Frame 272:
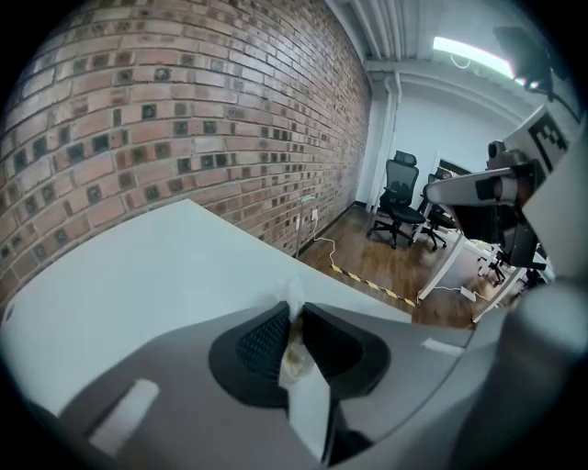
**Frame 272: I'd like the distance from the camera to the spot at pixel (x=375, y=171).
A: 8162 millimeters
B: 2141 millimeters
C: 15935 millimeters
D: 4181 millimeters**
B

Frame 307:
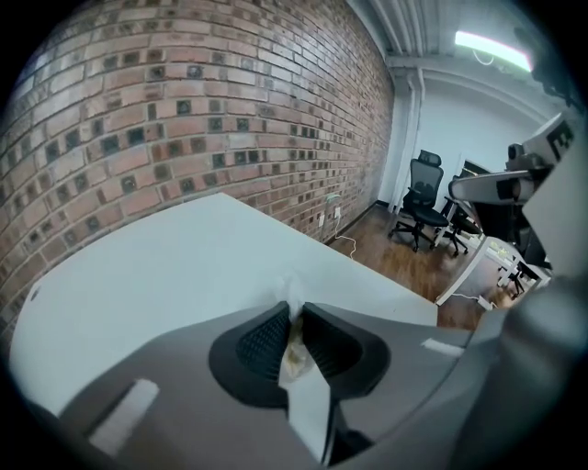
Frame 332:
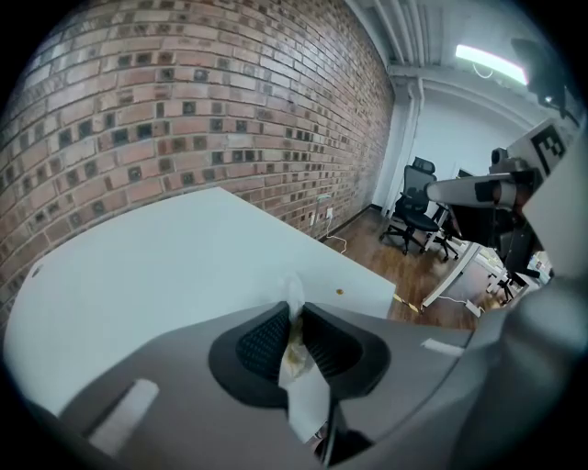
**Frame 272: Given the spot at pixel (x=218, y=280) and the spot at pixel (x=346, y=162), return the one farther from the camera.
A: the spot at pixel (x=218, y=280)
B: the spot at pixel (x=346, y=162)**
B

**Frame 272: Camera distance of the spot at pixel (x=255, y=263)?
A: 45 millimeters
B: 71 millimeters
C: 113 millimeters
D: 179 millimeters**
D

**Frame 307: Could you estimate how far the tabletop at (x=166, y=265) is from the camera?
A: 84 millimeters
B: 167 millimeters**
B

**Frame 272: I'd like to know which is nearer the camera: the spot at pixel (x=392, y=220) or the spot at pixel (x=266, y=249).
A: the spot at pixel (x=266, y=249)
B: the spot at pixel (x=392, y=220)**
A

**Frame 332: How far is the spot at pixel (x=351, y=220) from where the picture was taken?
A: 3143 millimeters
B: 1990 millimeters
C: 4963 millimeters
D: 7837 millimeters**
B

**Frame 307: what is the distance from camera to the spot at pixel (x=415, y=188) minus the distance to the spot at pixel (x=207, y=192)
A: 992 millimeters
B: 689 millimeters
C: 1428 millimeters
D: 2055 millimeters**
A

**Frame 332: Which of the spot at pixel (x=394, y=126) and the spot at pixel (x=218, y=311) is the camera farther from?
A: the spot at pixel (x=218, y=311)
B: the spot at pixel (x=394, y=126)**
B

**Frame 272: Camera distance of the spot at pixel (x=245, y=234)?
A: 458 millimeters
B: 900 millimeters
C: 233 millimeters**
C

